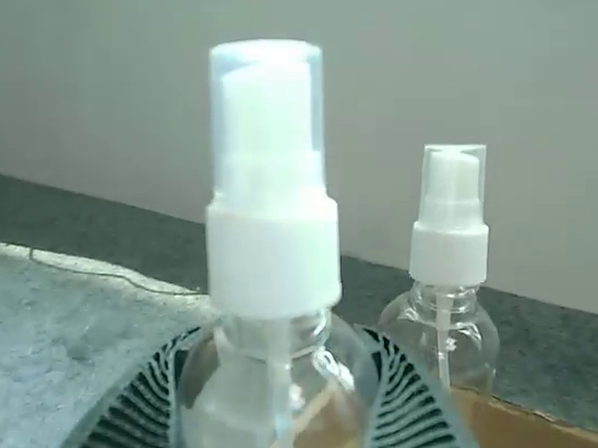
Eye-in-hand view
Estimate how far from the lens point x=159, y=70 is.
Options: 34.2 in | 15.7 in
15.7 in
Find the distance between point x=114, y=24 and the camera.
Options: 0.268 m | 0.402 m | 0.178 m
0.402 m
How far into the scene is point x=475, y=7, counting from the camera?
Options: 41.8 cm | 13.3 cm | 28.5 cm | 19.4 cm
28.5 cm
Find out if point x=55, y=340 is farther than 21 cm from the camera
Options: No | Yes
Yes
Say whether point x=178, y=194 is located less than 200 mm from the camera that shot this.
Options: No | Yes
No
